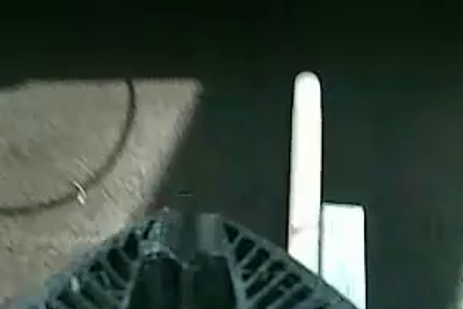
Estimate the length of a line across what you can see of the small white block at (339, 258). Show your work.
True size: about 1.8 cm
Edges: (320, 258), (364, 258)
Apparent size = 364 - 320 = 44 px
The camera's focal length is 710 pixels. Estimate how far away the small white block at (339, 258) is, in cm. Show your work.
Distance from the camera = focal length * true size / apparent size = 710 * 1.8 / 44 = 29.0 cm
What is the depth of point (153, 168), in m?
0.31
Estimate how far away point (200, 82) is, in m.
0.34
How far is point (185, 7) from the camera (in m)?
0.36
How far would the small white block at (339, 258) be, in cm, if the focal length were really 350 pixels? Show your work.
Distance from the camera = focal length * true size / apparent size = 350 * 1.8 / 44 = 14.3 cm
